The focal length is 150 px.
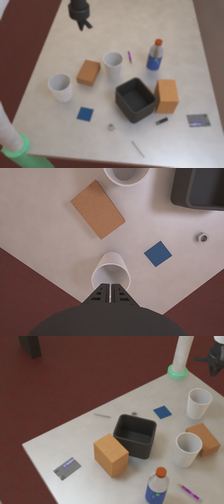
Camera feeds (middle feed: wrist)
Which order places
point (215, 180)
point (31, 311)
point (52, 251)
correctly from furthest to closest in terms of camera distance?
point (31, 311), point (52, 251), point (215, 180)

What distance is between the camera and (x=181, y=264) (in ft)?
1.42

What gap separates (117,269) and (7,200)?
340 millimetres

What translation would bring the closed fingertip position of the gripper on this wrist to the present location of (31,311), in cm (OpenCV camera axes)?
(-84.8, 60.2, 147.6)

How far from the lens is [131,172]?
34.6 cm

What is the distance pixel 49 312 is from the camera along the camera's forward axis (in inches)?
62.58

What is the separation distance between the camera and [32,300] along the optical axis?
1.53 metres

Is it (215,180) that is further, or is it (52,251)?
(52,251)

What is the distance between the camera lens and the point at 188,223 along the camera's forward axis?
39.0cm

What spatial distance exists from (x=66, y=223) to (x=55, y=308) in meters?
1.43

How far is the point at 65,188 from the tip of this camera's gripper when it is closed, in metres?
0.33

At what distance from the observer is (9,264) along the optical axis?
138.8cm

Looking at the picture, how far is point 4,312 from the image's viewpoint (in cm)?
160.0

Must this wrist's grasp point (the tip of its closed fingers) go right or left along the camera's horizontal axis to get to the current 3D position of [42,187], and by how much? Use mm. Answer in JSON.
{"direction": "left", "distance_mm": 168}

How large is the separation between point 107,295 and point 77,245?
0.34 meters

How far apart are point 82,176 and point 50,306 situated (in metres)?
1.52

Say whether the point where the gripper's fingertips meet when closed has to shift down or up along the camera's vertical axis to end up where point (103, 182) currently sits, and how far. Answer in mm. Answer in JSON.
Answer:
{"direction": "up", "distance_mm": 191}

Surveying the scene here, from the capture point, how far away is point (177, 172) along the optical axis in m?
0.33

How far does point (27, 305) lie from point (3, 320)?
0.38m

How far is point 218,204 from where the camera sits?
1.208ft

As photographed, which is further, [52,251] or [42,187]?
[52,251]

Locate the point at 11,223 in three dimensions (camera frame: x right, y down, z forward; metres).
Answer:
(-0.268, -0.076, 0.400)

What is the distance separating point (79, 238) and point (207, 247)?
353mm

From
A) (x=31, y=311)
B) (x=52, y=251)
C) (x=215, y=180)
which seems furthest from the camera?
(x=31, y=311)

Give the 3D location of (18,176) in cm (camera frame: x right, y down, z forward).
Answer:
(-22.3, -18.1, 35.8)

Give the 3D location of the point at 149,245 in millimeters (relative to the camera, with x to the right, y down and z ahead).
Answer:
(103, -18, 415)
